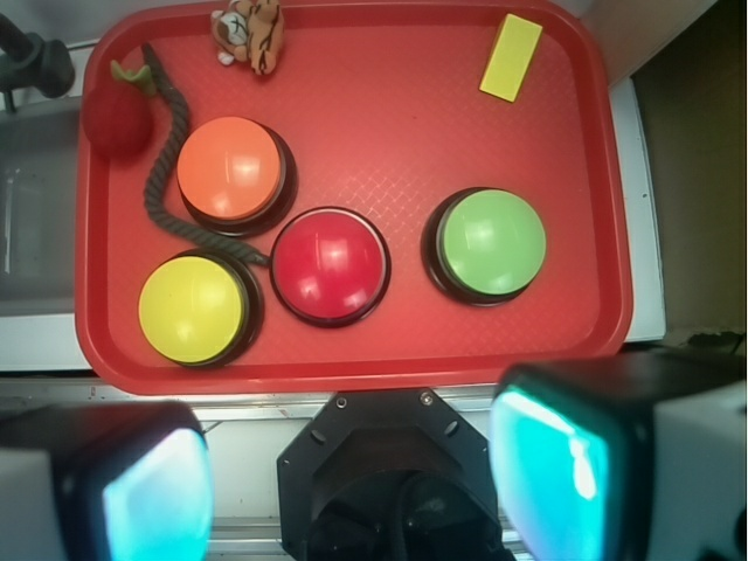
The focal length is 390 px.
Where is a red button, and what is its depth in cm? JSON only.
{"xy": [330, 263], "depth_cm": 24.9}
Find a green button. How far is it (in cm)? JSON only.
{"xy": [489, 244], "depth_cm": 25.9}
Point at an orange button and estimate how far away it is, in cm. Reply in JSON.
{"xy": [231, 172], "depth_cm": 24.9}
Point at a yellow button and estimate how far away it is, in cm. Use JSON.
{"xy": [193, 309], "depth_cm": 23.5}
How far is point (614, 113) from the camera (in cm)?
29.5
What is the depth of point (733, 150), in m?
0.23
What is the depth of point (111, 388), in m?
0.27
